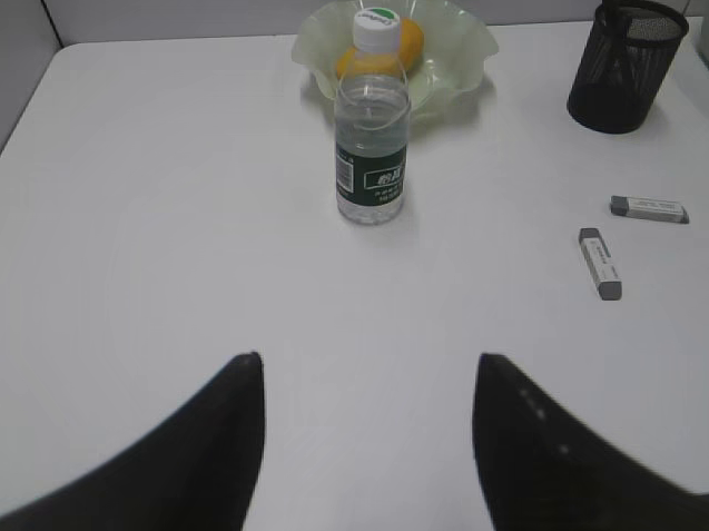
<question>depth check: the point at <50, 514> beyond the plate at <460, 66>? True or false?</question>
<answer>False</answer>
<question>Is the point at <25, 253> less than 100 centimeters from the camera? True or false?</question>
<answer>True</answer>
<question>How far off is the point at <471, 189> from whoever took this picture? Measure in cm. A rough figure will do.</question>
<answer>50 centimeters</answer>
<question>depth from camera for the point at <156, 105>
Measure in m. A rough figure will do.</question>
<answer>0.59 meters</answer>
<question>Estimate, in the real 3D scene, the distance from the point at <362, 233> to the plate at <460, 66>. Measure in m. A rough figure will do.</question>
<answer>0.25 meters</answer>
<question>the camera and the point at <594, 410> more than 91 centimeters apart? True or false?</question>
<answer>False</answer>
